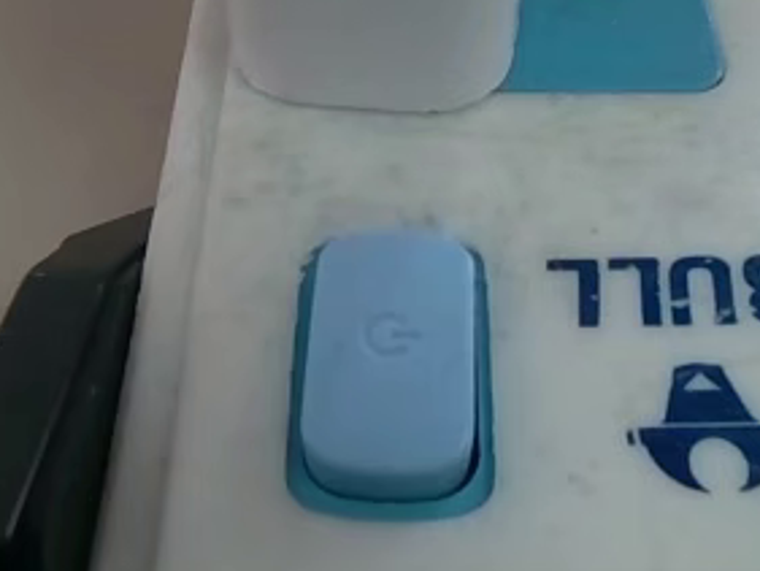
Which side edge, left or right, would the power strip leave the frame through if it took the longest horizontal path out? left
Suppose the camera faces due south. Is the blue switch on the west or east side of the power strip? east
